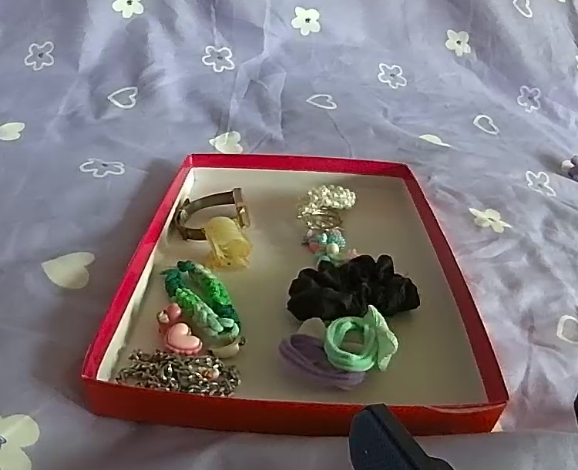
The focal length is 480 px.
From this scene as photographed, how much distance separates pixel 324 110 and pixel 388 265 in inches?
11.77

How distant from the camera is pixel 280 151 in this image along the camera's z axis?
0.505 metres

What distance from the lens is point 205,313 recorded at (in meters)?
0.264

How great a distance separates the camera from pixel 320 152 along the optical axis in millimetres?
505

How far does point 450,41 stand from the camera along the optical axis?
2.187ft

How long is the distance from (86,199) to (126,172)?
0.060m

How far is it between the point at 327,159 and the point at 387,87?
254mm

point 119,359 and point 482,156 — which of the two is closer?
point 119,359

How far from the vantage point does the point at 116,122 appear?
1.637ft

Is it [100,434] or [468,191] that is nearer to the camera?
[100,434]

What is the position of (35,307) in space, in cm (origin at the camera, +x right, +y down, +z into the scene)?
(-15.3, 4.4, 25.8)

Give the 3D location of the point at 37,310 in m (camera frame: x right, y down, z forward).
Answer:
(-0.151, 0.045, 0.257)

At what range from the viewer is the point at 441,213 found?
43.0 cm

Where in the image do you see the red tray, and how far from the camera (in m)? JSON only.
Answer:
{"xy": [441, 252], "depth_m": 0.330}

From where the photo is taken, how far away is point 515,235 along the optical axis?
413 mm

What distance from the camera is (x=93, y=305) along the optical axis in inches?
10.64

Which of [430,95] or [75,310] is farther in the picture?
[430,95]

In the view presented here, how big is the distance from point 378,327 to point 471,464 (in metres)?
0.098
